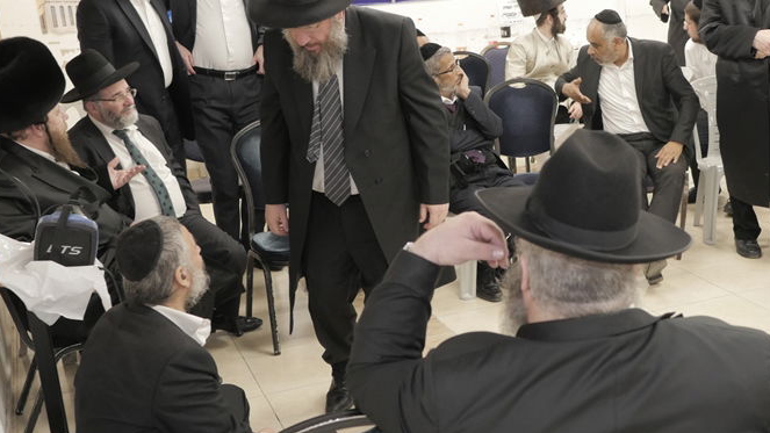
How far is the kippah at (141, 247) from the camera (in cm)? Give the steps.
Opposite edges: (140, 222), (139, 281)
Actual size ≈ 14.4 cm
Apparent size = sqrt((140 - 139)^2 + (281 - 222)^2) = 59 px
Focal length ≈ 990 px
Depth = focal length * actual size / apparent size = 990 * 14.4 / 59 = 241.6 cm
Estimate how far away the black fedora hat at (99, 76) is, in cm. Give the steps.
Opposite edges: (61, 102), (137, 62)
Actual size ≈ 38.3 cm
Apparent size = sqrt((137 - 61)^2 + (102 - 62)^2) = 86 px
Depth = focal length * actual size / apparent size = 990 * 38.3 / 86 = 440.9 cm
